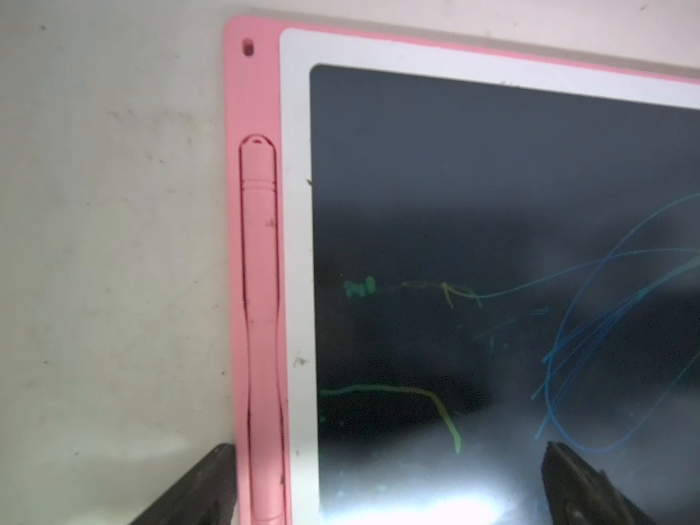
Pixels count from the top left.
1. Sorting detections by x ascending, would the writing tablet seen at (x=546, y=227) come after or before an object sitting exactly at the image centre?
after
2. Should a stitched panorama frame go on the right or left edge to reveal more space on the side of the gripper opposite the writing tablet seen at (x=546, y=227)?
left
